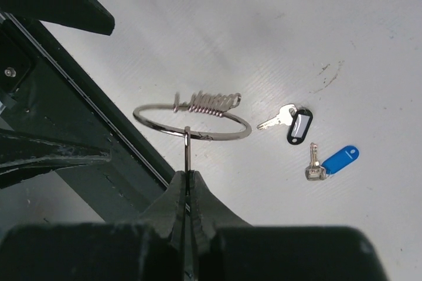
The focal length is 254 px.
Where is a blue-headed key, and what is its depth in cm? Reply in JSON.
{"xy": [340, 159], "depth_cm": 32.1}
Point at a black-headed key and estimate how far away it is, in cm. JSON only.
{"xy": [299, 125], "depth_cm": 31.2}
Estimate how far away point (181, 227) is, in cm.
6.7
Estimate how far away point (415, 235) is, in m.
0.343
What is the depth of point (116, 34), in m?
0.314
